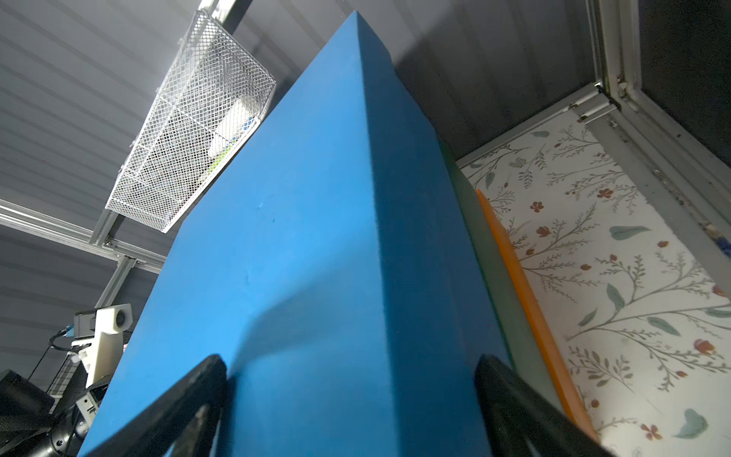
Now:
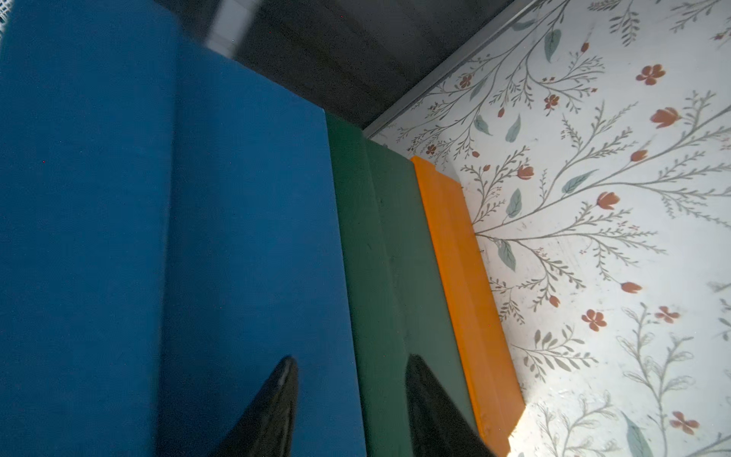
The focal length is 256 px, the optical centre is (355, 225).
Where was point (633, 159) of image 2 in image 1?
[527, 253]
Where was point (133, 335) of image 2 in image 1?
moved
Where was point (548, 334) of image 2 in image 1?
hidden
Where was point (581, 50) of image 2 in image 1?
[504, 186]
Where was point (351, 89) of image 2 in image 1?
hidden
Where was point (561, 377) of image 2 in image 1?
hidden
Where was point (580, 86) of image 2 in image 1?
[502, 206]
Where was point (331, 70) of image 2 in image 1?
hidden
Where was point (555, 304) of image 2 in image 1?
hidden
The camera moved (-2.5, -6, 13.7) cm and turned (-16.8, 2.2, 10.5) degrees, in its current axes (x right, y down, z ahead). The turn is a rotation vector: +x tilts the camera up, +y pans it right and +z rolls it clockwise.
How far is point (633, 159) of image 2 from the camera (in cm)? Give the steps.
In image 1: (527, 253)
Lens distortion: small
With the camera's turn undone = (527, 253) rotated by (16.8, -2.2, -10.5) degrees = (513, 147)
Disparity in x = 513 - 633 = -120 px
Pixels from centre = 513 - 355 = 158 px
Depth = (focal length * move right - pixels from centre * move ahead) / disparity = (256 * (-2.5) - 158 * 13.7) / (-120) = (-640 - 2164.6) / (-120) = -2804.6 / (-120) = 23.4 cm
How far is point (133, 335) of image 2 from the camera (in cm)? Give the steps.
In image 1: it moved, so can't triangulate
Estimated depth ~ 7.2 cm
